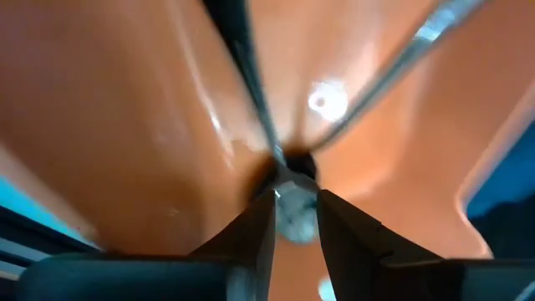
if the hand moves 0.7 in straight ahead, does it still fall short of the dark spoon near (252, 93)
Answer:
Yes
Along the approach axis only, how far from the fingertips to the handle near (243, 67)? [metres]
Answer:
0.03 m
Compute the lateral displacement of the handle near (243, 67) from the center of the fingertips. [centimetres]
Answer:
Left 2 cm
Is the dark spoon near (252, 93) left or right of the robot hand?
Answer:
Left
